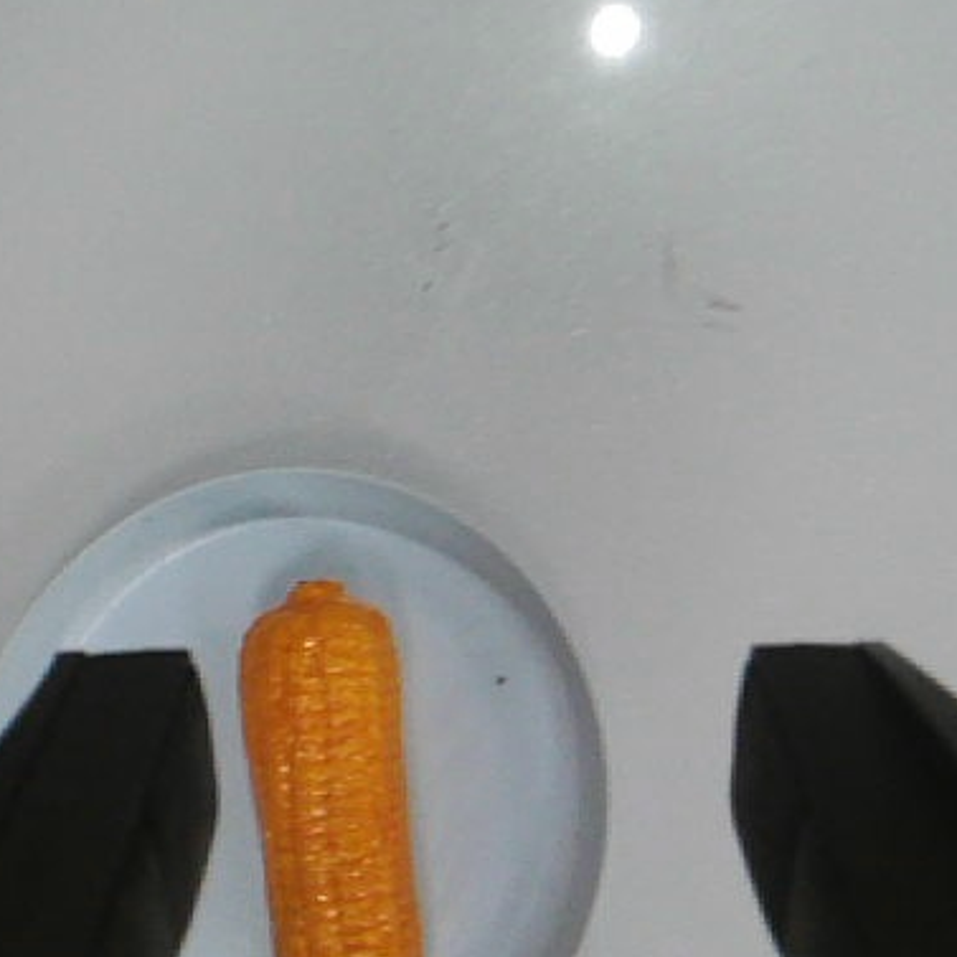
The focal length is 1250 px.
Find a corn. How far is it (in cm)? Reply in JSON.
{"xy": [323, 701], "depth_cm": 33.4}
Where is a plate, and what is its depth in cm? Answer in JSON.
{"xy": [503, 737], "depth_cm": 37.0}
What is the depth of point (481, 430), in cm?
38.8
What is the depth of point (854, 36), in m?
0.403
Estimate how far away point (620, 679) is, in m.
0.371
